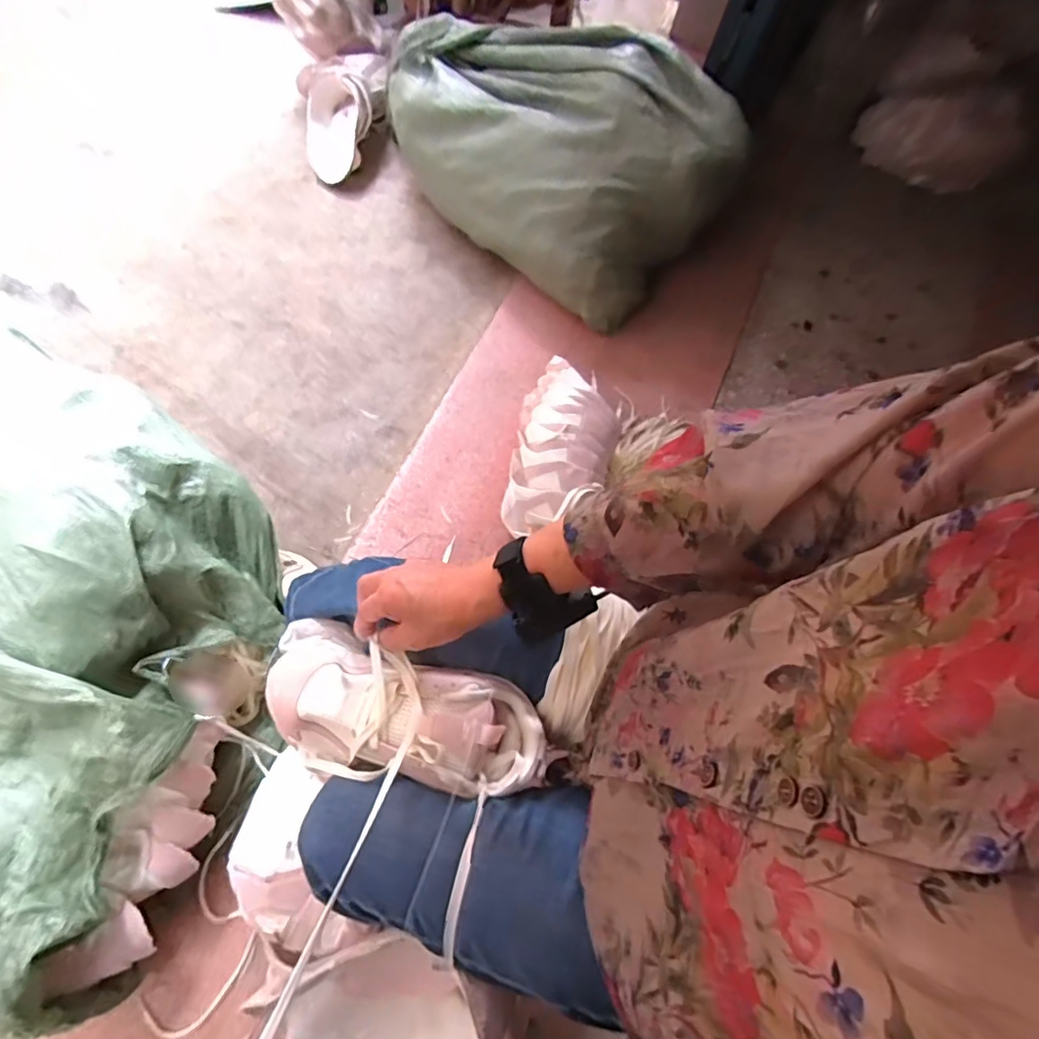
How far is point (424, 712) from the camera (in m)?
0.43
